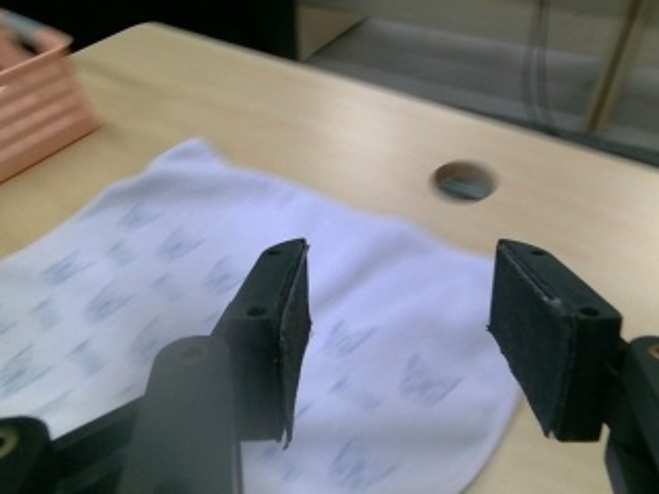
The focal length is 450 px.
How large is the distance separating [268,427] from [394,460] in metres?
0.162

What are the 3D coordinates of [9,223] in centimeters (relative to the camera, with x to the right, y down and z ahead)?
(-26.0, -1.9, 38.3)

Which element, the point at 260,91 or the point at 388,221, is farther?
the point at 260,91

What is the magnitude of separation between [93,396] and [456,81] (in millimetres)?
1588

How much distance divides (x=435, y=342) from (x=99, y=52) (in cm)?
58.2

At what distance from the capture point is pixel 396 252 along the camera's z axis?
0.303m

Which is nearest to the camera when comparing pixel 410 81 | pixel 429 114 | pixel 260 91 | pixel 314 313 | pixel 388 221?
pixel 314 313

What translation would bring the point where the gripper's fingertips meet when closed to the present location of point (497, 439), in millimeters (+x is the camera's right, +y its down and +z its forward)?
(66, 88, 102)

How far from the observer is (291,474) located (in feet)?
0.717

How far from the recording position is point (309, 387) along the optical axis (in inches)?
9.72

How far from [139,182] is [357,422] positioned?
11.18 inches

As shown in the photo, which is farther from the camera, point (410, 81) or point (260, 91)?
point (410, 81)

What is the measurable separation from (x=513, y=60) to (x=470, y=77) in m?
0.195

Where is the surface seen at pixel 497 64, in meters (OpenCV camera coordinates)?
(0.621, -0.674, 1.607)

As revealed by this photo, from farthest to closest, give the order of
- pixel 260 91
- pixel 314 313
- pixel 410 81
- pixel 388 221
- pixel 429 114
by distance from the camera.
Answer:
pixel 410 81
pixel 260 91
pixel 429 114
pixel 388 221
pixel 314 313

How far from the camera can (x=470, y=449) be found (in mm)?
213

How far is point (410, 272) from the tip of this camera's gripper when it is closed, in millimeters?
182

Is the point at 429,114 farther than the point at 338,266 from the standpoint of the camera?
Yes

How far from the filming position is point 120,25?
111.9 centimetres

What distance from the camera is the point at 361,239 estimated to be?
315 millimetres

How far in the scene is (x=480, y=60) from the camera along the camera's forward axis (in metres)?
1.645

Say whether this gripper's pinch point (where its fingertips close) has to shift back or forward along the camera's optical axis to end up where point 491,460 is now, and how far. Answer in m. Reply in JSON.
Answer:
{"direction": "forward", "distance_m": 0.097}

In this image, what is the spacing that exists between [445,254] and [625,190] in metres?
0.146

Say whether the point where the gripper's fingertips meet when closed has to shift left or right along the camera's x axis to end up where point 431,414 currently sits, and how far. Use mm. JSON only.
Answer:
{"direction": "right", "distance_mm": 36}

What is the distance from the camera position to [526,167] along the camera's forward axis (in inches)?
13.45

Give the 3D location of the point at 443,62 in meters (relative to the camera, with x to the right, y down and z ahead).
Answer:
(0.436, -0.701, 1.669)

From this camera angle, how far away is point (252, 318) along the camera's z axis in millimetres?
73
